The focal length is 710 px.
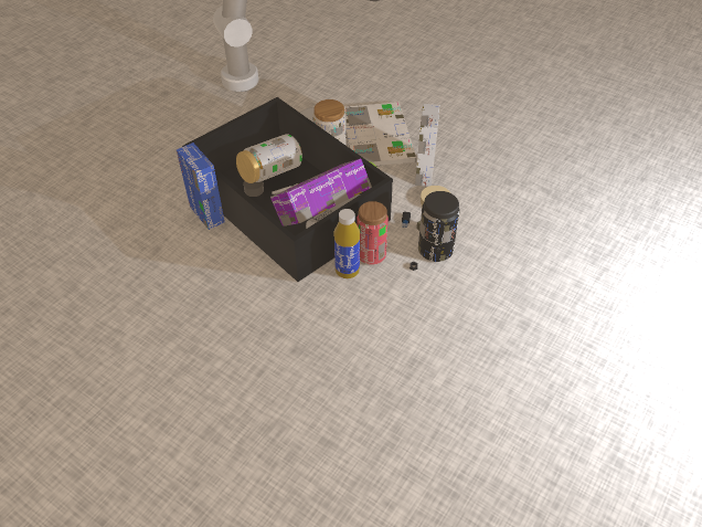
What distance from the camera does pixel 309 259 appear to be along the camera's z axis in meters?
1.404

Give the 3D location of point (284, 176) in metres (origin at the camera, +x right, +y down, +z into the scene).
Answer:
(-0.154, -0.201, 1.628)

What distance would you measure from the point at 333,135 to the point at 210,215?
0.328 m

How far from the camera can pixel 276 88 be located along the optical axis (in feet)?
6.093

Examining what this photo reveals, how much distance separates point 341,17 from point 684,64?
38.15 inches

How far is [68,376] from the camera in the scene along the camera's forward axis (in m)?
1.281

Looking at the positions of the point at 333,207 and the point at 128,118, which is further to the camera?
the point at 128,118

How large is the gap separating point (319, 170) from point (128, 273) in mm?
489

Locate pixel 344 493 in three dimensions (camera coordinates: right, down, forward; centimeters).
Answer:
(-1.0, 36.8, 113.4)

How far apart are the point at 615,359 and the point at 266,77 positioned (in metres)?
1.142

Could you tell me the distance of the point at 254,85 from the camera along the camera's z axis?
185.4 cm

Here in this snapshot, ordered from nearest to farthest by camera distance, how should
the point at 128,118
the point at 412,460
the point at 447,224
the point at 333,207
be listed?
the point at 412,460 < the point at 447,224 < the point at 333,207 < the point at 128,118

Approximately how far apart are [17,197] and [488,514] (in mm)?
1206

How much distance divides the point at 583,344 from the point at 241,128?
0.864m

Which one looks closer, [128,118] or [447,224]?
[447,224]

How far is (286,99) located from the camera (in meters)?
1.825

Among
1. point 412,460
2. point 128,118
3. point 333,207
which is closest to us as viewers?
point 412,460

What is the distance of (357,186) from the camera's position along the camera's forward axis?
1457mm

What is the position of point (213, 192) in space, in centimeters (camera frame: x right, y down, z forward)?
(-28.3, -14.6, 145.9)

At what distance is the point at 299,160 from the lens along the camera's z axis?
1.596 metres

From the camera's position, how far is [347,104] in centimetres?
181.2

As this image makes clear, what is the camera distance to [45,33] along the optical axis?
2.038 metres
